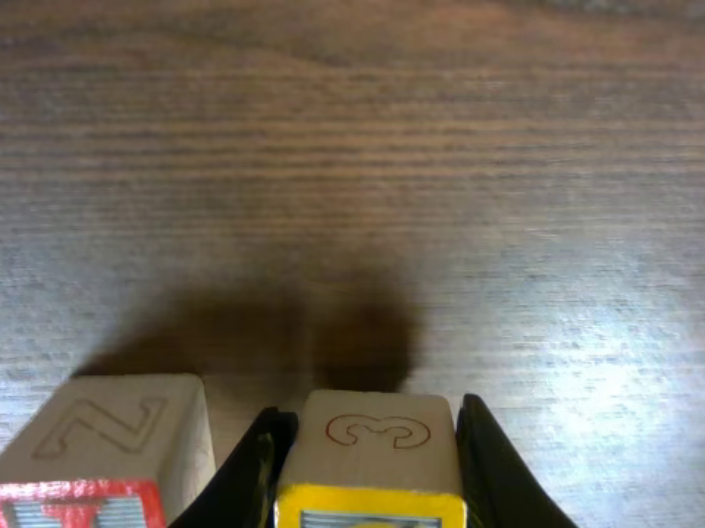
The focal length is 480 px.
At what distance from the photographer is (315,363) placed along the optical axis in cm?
10.6

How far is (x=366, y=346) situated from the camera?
10.5cm

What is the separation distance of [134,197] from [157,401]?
0.135 ft

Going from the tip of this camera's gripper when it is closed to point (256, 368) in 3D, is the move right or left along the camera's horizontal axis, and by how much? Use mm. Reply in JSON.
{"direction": "left", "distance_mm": 22}

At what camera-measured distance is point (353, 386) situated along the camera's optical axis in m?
0.109

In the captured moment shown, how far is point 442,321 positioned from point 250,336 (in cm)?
4.2

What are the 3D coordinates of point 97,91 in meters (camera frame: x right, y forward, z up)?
(-0.046, 0.086, 0.031)

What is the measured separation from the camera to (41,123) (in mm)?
87

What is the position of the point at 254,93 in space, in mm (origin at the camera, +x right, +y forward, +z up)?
(-18, 87, 31)

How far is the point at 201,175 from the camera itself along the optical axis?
91 millimetres

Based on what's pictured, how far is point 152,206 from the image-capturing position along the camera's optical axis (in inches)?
3.67

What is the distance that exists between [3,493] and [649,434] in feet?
0.452

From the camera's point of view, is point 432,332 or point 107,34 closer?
point 107,34

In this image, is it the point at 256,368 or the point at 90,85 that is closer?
the point at 90,85

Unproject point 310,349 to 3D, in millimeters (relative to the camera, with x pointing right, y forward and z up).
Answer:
(-9, 105, -19)

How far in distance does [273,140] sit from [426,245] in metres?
0.037

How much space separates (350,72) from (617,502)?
128mm

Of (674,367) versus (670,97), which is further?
(674,367)

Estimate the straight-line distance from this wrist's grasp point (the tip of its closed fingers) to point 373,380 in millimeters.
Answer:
16

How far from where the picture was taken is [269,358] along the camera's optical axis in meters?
0.106

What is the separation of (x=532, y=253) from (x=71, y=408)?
0.099 m

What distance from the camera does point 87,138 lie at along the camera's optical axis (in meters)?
0.089

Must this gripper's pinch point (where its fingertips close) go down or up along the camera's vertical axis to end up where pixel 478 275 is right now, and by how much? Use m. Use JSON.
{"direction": "up", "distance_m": 0.031}

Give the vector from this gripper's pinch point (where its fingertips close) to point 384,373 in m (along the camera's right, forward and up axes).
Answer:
(0.006, 0.013, 0.009)

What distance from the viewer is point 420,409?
9.5 centimetres
